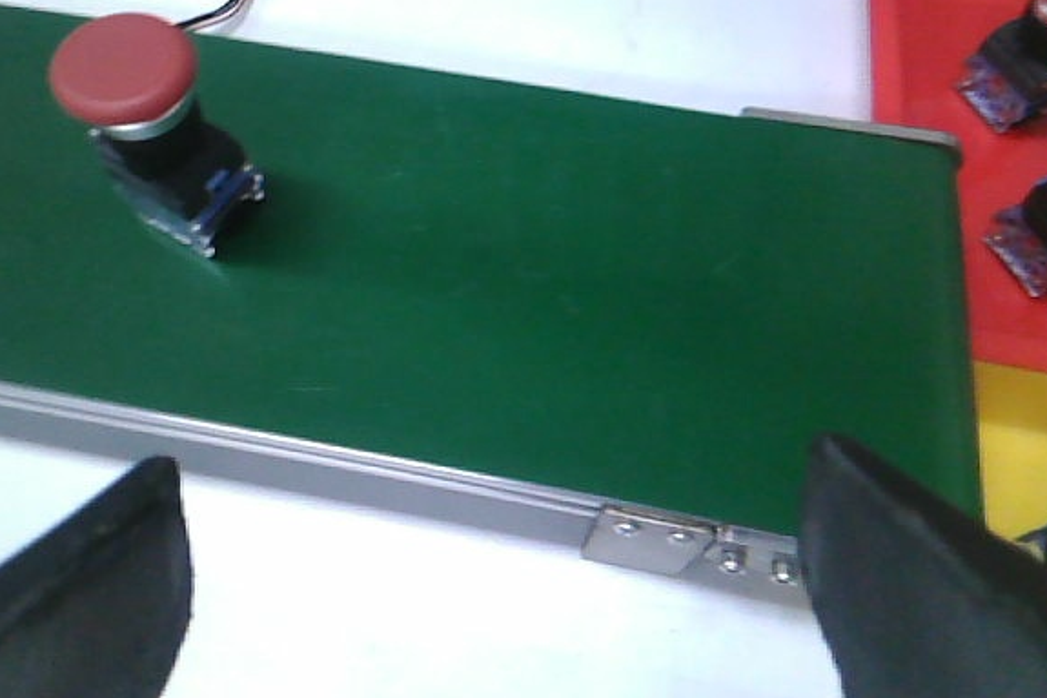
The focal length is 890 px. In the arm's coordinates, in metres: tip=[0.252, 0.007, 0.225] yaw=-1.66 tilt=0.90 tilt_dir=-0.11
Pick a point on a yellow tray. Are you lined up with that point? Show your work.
Yellow tray: pixel (1024, 438)
Going straight down, the gripper lands at: (497, 696)
Offset right in the image ≈ 0.198 m
Offset up in the image ≈ 0.086 m
Image right, in the arm's axes = (cos(yaw), sin(yaw)) = (cos(-1.66), sin(-1.66)) = (-0.089, -0.996)
Image up, in the arm's axes = (-sin(yaw), cos(yaw)) = (0.996, -0.089)
Move = offset right × image right + offset up × image up = 0.198 × (-0.089, -0.996) + 0.086 × (0.996, -0.089) = (0.068, -0.205) m
Target = tip + move = (0.252, 0.007) + (0.068, -0.205) = (0.320, -0.198) m
Length of the move = √(0.068² + (-0.205)²) = 0.216 m
Lined up (within 0.02 m)? 0.216 ≥ 0.02, so no
